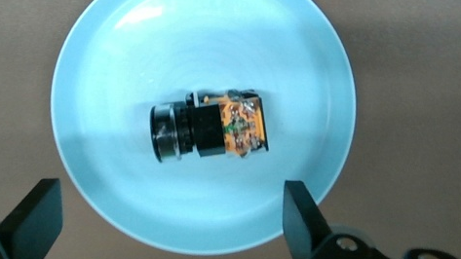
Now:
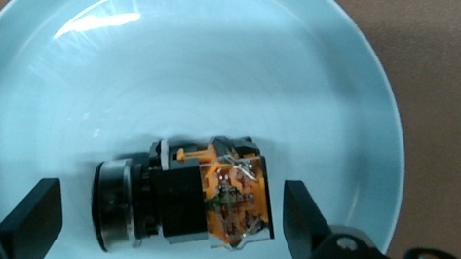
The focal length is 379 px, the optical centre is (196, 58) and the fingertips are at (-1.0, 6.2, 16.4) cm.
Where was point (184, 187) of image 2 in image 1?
[209, 118]
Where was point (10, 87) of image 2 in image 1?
[89, 60]
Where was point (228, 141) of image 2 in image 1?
[238, 92]
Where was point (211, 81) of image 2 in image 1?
[226, 52]
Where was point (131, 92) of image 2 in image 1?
[171, 60]
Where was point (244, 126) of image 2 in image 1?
[248, 81]
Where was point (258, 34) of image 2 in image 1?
[258, 19]
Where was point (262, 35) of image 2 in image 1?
[260, 19]
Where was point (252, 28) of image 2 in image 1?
[254, 15]
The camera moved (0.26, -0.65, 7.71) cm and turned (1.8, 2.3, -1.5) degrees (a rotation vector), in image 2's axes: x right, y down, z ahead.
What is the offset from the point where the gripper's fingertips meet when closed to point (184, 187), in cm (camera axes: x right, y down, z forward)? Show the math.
Same point in image 1: (209, 118)
Lens distortion: small
With the camera's turn undone = (209, 118) rotated by (-1.8, -2.3, 1.5) degrees = (192, 130)
Shift in y = 130 - 187 = -57 px
Pixels from centre = 130 - 58 = 72 px
Depth = (focal length * move down - pixels from centre * move ahead) / shift = (379 * (-0.65) - 72 * 7.71) / (-57) = (-246.35 - 555.12) / (-57) = -801.47 / (-57) = 14.1 cm
Right of the camera = (x - centre x) * depth / focal length = (184 - 196) * 14.1 / 379 = -0.4 cm
Down from the camera = (y - centre y) * depth / focal length = (187 - 58) * 14.1 / 379 = 4.8 cm
From the fingertips = (right, down, depth) - fingertips = (-0.4, 4.8, 14.1) - (-1.0, 6.2, 16.4) = (0.6, -1.4, -2.3) cm
If I closed now, would that point be between the fingertips? maybe
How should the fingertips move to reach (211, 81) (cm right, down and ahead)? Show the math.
Same point in image 1: (226, 52)
Lens distortion: small
With the camera's turn undone = (226, 52) rotated by (-1.8, -2.3, 1.5) degrees = (211, 64)
Shift in y = 64 - 81 = -17 px
Pixels from centre = 64 - 58 = 6 px
Depth = (focal length * move down - pixels from centre * move ahead) / shift = (379 * (-0.65) - 6 * 7.71) / (-17) = (-246.35 - 46.26) / (-17) = -292.61 / (-17) = 17.2 cm
Right of the camera = (x - centre x) * depth / focal length = (211 - 196) * 17.2 / 379 = 0.7 cm
Down from the camera = (y - centre y) * depth / focal length = (81 - 58) * 17.2 / 379 = 1.0 cm
From the fingertips = (right, down, depth) - fingertips = (0.7, 1.0, 17.2) - (-1.0, 6.2, 16.4) = (1.7, -5.2, 0.8) cm
If I closed now, would that point be between the fingertips? no
